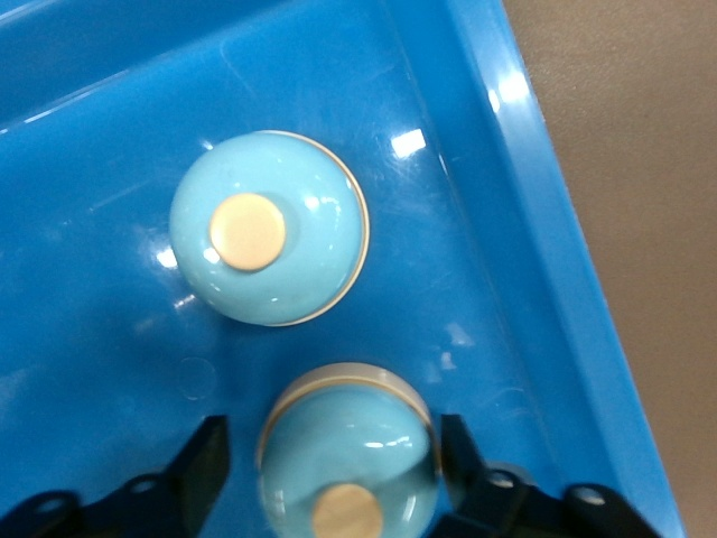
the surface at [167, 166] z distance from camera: 153 millimetres
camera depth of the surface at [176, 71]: 149 millimetres
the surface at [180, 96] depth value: 150 millimetres
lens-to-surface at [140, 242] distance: 156 millimetres
